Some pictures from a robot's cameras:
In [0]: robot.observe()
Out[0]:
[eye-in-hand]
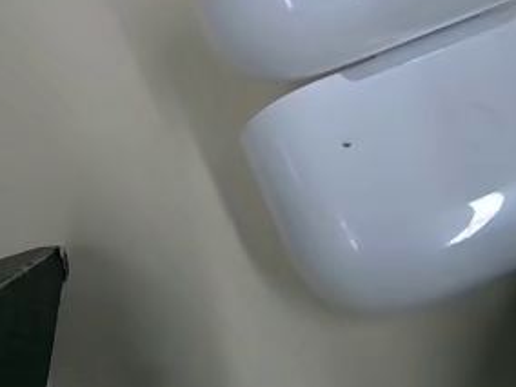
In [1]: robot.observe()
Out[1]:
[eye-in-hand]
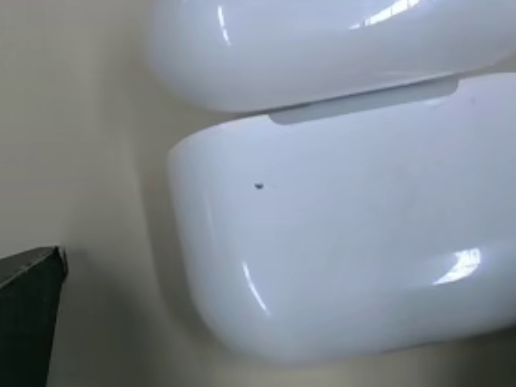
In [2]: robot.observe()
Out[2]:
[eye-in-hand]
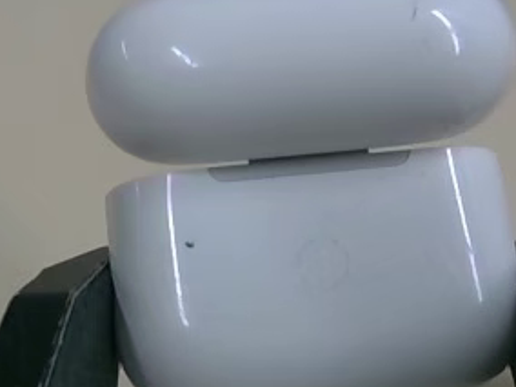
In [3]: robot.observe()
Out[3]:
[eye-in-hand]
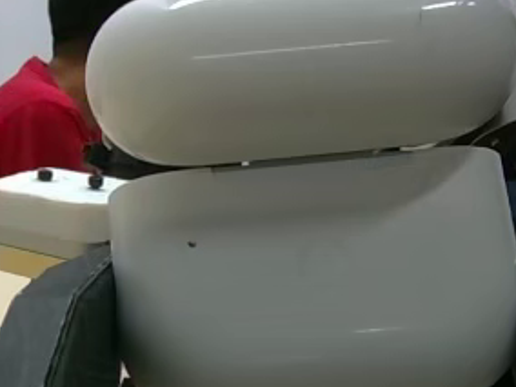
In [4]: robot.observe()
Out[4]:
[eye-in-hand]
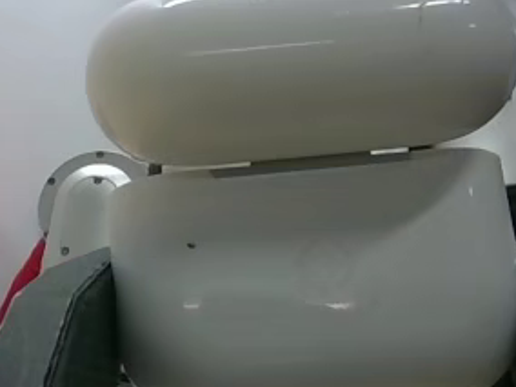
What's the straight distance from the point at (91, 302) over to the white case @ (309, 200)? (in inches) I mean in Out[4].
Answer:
1.2 in
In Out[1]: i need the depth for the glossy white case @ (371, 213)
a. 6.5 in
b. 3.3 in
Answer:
b
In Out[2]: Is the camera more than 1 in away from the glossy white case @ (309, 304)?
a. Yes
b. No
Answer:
a
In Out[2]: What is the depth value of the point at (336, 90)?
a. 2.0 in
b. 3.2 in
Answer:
b
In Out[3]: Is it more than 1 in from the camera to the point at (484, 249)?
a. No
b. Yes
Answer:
b
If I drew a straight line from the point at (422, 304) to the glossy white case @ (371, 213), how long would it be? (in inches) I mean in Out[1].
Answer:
0.5 in
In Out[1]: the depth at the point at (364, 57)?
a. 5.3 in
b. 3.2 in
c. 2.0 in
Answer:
b
